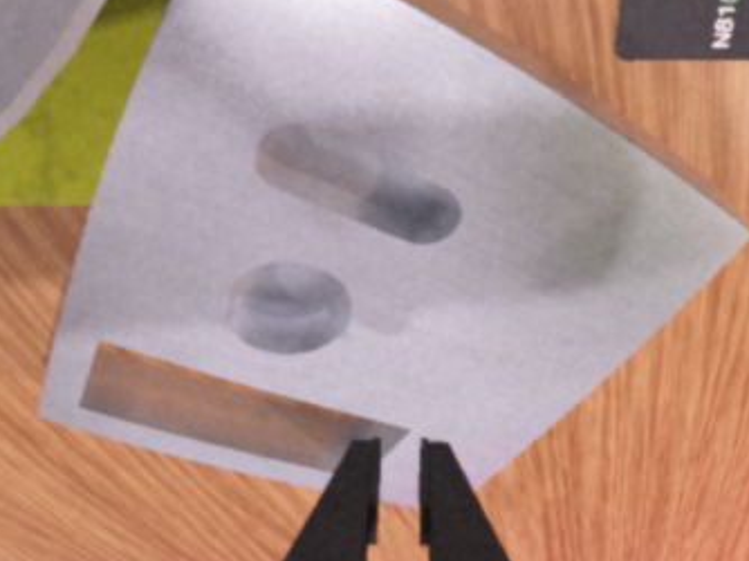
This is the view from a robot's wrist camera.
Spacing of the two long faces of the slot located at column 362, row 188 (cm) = 1.7
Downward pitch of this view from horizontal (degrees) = 48
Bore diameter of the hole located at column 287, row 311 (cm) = 3.3
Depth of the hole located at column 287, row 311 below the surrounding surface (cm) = 1.4
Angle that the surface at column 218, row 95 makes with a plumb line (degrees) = 90
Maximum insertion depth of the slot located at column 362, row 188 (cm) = 1.1
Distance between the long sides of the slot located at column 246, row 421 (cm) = 3.3
